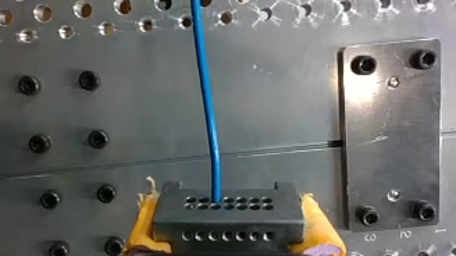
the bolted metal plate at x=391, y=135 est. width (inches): 2.0
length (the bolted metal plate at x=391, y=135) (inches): 3.9
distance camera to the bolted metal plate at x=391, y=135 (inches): 8.7
